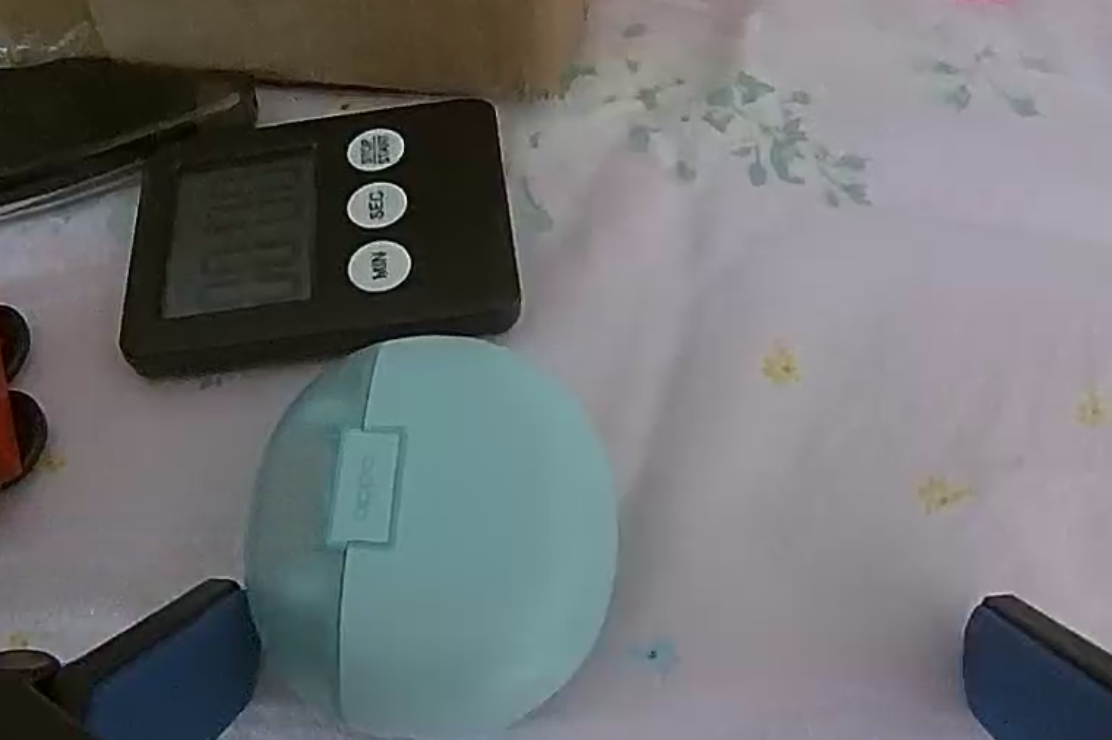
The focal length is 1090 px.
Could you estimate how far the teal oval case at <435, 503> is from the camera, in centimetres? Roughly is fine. 14 centimetres.
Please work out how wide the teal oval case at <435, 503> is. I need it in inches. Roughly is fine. 2 inches.
